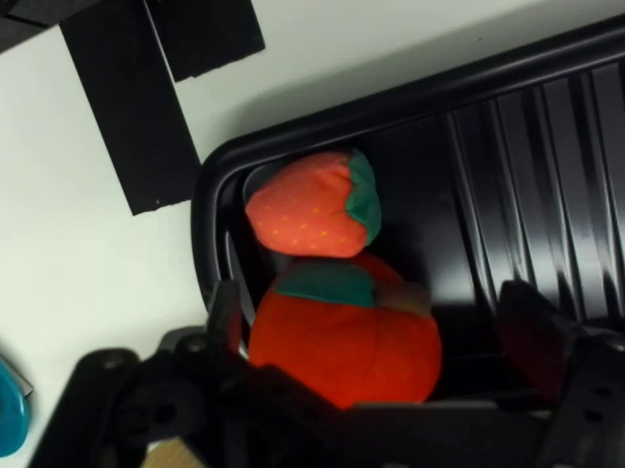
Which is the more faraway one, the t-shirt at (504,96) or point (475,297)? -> Not visible
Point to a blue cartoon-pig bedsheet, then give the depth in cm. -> Not found
